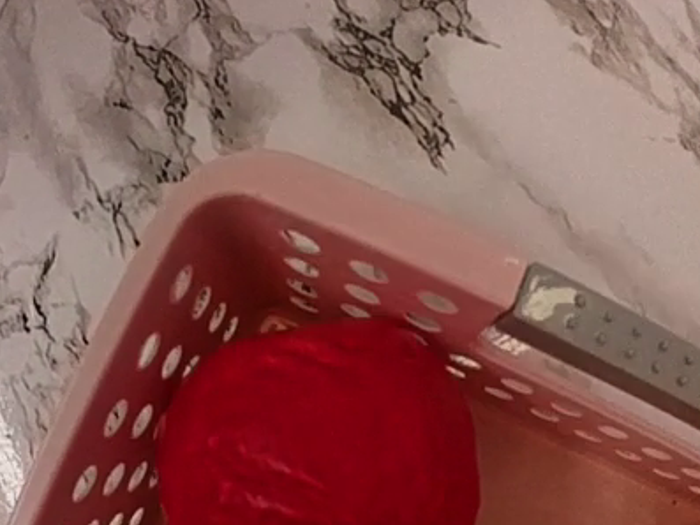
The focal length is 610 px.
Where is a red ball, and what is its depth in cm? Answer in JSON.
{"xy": [320, 476], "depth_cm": 10.8}
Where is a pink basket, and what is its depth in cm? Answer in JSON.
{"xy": [136, 428], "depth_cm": 13.3}
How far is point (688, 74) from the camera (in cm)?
19.4
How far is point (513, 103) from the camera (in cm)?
19.5
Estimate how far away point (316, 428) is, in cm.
10.9
